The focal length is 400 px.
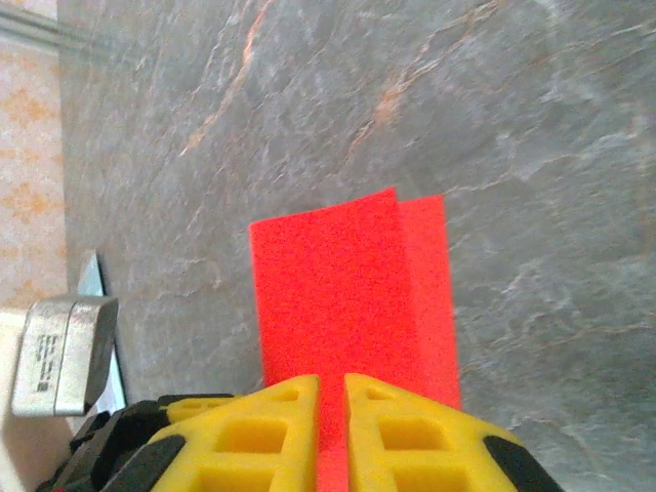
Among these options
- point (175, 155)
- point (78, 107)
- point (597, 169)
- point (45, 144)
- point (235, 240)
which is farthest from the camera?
point (45, 144)

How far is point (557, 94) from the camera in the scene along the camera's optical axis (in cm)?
11.8

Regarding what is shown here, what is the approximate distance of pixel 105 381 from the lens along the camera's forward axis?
0.547 feet

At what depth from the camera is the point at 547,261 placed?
121 millimetres

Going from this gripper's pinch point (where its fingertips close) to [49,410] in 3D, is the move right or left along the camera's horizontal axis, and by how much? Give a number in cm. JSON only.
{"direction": "left", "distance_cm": 10.5}

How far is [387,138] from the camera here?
0.532ft

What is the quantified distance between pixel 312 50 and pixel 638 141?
0.466 ft

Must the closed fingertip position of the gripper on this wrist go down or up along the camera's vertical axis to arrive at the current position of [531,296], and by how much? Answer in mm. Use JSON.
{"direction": "up", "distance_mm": 18}

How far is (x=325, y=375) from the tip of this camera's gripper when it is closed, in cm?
9.4

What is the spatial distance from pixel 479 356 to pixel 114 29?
1.461 ft

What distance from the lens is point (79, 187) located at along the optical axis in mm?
489

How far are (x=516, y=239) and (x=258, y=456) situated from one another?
0.10 meters

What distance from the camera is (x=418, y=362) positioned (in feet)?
0.50

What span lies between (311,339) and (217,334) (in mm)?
93

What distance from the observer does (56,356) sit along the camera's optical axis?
0.490ft

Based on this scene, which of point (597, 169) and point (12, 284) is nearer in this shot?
point (597, 169)

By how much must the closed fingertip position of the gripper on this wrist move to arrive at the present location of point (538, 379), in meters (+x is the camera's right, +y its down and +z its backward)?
(0.063, 0.007, -0.029)

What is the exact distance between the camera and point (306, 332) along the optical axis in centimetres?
19.3

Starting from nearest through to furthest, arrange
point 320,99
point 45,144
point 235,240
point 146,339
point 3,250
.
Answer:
point 320,99 < point 235,240 < point 146,339 < point 3,250 < point 45,144

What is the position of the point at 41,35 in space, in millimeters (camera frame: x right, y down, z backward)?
(-427, -304, -583)

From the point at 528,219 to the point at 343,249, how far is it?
0.08 metres

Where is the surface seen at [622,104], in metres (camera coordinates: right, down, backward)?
(0.079, -0.037, -0.107)

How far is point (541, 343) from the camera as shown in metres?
0.12

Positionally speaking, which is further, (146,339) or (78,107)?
(78,107)

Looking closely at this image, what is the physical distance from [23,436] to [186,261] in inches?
5.91

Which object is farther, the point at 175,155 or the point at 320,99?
the point at 175,155

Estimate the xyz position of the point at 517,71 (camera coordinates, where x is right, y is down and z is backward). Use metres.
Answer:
(0.059, -0.055, -0.126)
